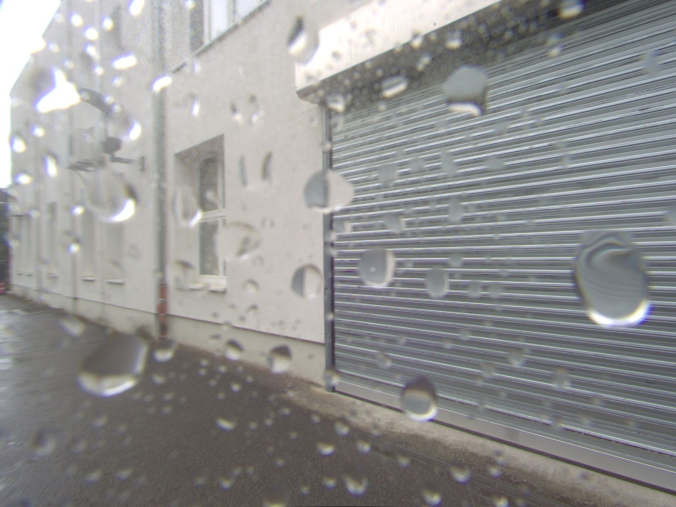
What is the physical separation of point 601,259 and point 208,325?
18.5ft

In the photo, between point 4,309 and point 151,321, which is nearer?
point 151,321

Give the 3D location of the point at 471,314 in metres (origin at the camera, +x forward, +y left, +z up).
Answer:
(3.51, -1.14, -0.50)

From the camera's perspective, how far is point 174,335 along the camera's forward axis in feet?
25.3

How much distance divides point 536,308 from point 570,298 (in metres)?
0.24

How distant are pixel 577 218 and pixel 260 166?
3.99 metres

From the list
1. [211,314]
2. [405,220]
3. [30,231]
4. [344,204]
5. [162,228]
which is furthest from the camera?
[30,231]

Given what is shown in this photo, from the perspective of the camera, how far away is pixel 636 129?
2725mm

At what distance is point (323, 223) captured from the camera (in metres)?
4.79

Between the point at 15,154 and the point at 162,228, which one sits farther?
the point at 15,154

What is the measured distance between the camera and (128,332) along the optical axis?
8.81 metres

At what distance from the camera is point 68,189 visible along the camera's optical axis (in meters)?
11.8

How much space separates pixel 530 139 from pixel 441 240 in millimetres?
1053

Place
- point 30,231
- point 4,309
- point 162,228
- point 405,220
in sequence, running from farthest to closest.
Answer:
point 30,231
point 4,309
point 162,228
point 405,220

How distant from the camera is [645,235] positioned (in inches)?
106

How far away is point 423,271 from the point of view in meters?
3.82

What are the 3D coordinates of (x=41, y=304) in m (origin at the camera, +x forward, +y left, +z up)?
(13.94, 9.89, -1.65)

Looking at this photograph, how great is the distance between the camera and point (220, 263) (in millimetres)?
7185

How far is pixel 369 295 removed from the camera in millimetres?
4357

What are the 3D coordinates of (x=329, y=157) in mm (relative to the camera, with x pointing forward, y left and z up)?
(4732, 90, 1045)

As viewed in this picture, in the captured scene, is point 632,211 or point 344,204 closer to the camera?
point 632,211

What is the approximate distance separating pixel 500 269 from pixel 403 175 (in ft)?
4.18

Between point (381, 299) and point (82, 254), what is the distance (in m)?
10.2
